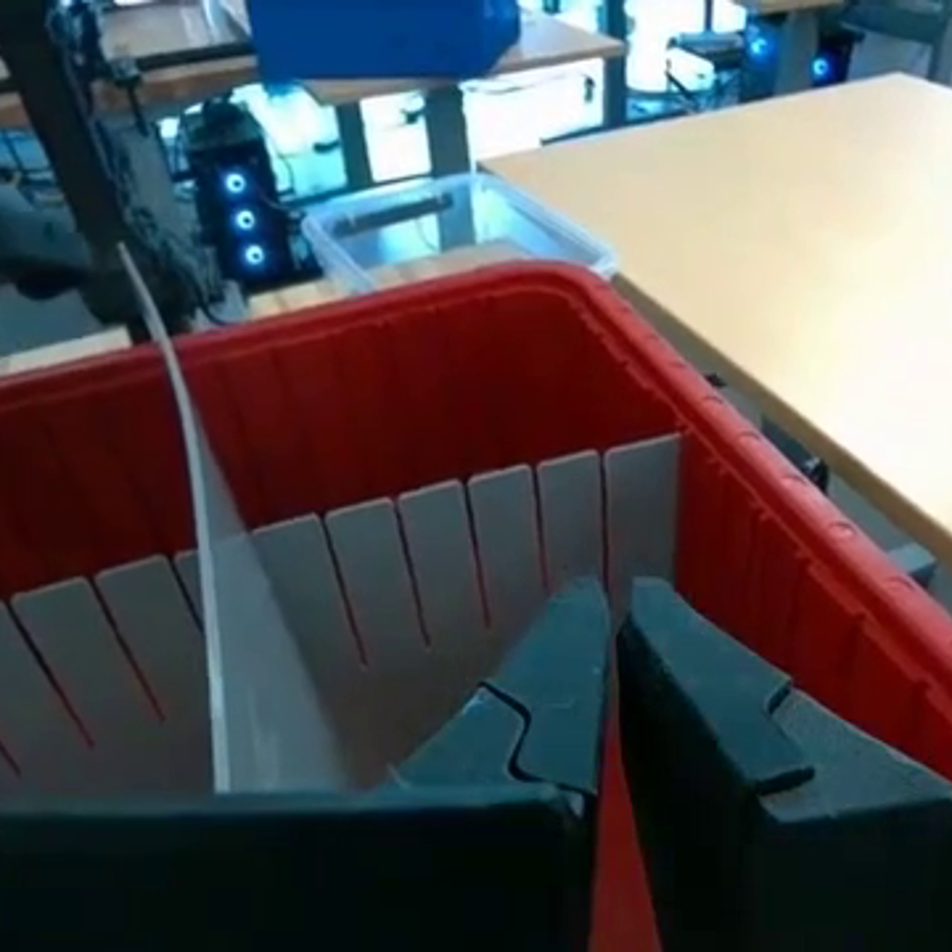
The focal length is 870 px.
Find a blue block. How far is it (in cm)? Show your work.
Pixel: (416, 40)
Edges: (255, 40), (516, 40)
Size in pixels = 516 − 255 = 261 px
Actual size ≈ 58.5 cm
Distance = focal length × actual size / size in pixels = 870 × 58.5 / 261 = 195.0 cm
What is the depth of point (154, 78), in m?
2.003
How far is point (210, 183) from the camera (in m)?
2.620
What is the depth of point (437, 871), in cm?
3.5
